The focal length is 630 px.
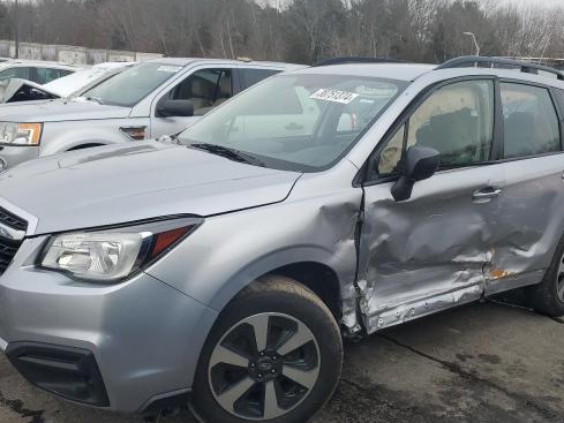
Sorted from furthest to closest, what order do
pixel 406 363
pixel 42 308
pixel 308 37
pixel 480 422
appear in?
pixel 308 37 → pixel 406 363 → pixel 480 422 → pixel 42 308

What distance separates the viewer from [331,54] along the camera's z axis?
240 feet

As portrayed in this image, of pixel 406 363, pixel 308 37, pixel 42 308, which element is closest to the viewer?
pixel 42 308

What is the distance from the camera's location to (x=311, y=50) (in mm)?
75232

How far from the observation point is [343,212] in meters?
2.96

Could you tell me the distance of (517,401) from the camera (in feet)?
10.9

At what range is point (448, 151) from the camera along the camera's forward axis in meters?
3.54

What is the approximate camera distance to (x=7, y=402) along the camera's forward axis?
10.1 feet

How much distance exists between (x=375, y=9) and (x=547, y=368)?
78674 millimetres

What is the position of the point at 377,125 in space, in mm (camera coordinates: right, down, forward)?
(494, -446, 3218)

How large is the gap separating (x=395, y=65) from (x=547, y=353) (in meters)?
2.10

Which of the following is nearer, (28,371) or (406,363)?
(28,371)

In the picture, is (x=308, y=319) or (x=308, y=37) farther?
(x=308, y=37)

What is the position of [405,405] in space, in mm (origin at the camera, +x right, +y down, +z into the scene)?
(640, 1004, 3217)

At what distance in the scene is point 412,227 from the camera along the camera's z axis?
3.27m

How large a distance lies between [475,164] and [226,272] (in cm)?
184

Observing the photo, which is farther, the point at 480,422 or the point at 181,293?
the point at 480,422

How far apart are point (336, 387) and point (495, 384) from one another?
1009 millimetres

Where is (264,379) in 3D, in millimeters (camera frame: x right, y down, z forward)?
(-76, 746, 2773)

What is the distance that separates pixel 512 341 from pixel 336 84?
2064 millimetres

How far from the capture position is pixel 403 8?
76.9 m

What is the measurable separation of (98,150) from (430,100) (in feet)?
6.34

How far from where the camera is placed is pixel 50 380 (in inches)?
97.0
